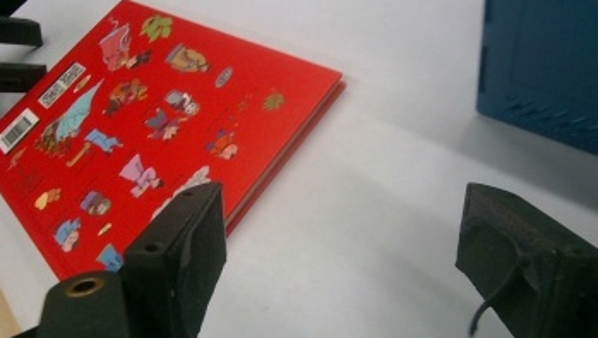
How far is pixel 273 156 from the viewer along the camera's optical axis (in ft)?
0.617

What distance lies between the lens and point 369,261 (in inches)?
6.10

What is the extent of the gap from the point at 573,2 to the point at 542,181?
0.069 m

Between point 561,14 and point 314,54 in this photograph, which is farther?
point 314,54

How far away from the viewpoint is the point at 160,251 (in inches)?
2.56

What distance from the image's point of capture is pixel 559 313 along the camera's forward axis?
0.065m

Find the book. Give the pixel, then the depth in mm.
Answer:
(146, 120), 238 mm

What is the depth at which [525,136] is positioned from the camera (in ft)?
0.511

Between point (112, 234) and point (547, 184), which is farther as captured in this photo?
point (112, 234)

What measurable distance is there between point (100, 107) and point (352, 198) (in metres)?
0.195

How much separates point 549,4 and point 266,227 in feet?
0.453

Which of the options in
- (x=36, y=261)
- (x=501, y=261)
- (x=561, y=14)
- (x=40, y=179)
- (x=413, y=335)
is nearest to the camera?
(x=501, y=261)

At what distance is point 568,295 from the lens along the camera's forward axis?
0.064 m

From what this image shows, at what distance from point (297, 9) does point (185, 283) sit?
0.225 m

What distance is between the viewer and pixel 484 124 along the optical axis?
6.51 inches

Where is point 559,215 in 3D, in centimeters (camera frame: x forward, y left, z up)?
(13.7, -9.8, -1.7)

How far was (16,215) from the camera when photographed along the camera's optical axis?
0.242 m

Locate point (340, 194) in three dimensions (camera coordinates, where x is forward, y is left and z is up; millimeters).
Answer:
(175, -19, -12)
